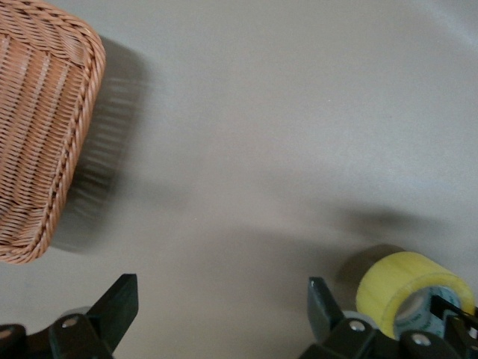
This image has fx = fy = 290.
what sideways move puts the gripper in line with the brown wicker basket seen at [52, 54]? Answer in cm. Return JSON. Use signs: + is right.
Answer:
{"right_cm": -19.1}
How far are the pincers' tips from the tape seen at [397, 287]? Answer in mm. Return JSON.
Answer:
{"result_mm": 209}
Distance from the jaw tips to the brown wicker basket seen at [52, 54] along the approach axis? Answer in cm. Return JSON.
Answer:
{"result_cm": 15.7}
